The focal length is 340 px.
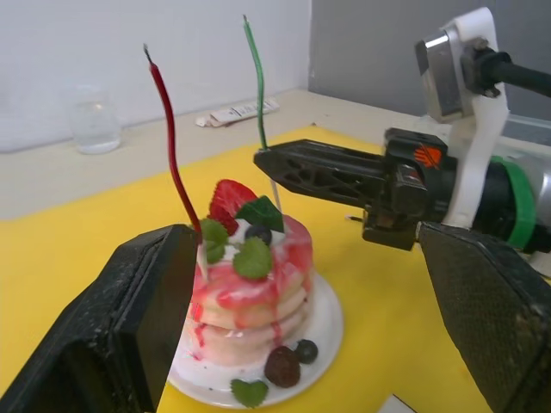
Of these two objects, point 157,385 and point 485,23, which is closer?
point 157,385

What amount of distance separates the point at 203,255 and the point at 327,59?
0.82m

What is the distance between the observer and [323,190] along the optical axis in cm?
19.1

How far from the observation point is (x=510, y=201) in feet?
0.52

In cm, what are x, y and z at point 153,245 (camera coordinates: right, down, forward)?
(-2.8, 1.0, 7.8)

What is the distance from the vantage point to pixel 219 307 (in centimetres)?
16.8

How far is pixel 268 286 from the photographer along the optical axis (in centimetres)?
16.9

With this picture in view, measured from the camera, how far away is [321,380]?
0.19m

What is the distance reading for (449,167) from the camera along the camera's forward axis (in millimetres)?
163

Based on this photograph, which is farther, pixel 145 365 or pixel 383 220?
pixel 383 220

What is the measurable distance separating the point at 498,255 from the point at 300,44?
88.4 centimetres

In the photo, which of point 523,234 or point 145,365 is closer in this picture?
point 145,365

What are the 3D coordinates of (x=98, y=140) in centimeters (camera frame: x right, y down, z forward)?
(-27.3, -9.7, 52.3)

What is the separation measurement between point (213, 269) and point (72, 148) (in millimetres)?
513

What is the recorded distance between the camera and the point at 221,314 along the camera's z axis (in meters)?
0.17

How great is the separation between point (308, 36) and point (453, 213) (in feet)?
2.70

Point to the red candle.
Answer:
(170, 138)

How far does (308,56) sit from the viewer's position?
0.88m
